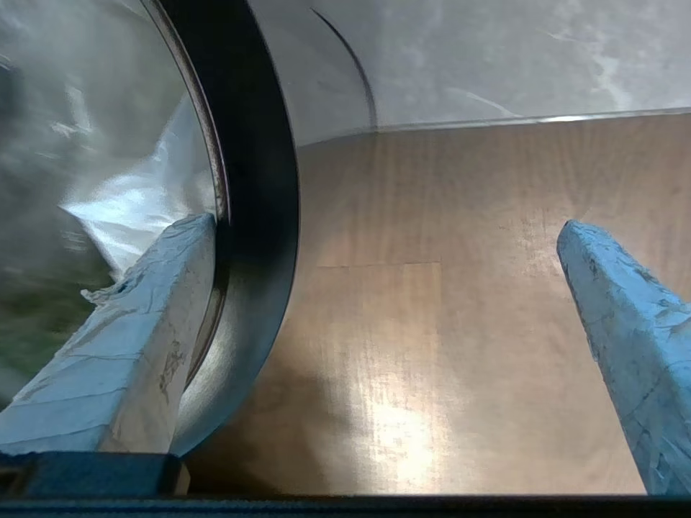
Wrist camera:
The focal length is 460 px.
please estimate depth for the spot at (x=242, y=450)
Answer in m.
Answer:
0.525
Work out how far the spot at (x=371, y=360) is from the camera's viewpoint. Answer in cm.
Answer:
48.6
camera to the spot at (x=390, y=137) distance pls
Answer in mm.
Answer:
427
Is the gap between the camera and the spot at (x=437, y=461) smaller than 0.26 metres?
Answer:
no
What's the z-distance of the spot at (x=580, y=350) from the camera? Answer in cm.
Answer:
47.7
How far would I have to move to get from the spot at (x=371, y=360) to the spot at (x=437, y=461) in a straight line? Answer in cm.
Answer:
15.1
